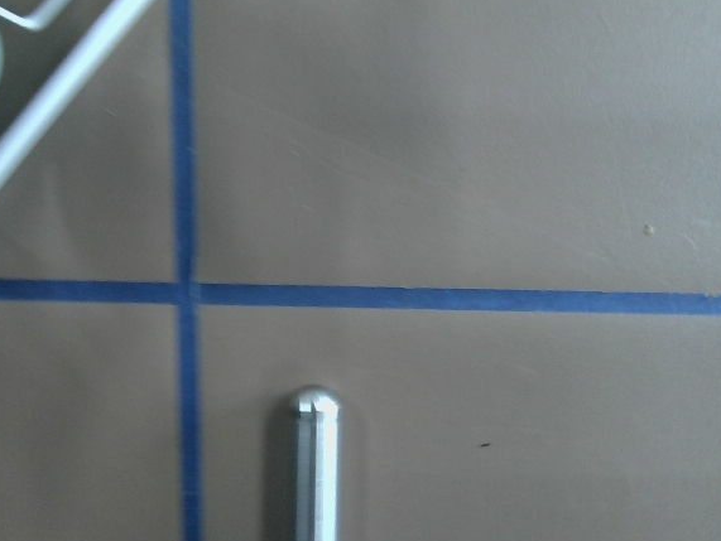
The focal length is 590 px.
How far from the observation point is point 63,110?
0.25 m

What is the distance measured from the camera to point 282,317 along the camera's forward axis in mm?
263

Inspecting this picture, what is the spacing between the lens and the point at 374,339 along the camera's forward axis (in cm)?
26.4

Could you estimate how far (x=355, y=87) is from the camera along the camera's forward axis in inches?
10.09

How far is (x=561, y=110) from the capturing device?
0.848 ft

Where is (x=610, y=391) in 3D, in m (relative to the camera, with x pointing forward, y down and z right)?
(0.268, 0.055, 0.114)

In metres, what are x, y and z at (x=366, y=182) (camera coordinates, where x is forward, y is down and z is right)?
(0.259, -0.039, 0.003)

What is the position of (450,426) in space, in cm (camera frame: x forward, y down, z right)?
(26.7, 7.1, 4.1)

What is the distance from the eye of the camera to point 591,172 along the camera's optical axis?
261 mm

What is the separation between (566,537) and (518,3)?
24.2 cm

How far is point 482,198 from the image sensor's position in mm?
261

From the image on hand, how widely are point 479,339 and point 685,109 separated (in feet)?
0.44

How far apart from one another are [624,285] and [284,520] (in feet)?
0.61

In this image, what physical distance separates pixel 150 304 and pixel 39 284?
0.05 m

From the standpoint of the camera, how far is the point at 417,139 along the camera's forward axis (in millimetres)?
258

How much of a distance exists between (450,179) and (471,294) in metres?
0.05

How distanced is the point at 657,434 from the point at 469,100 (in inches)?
6.86

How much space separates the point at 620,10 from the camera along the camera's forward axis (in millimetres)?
256
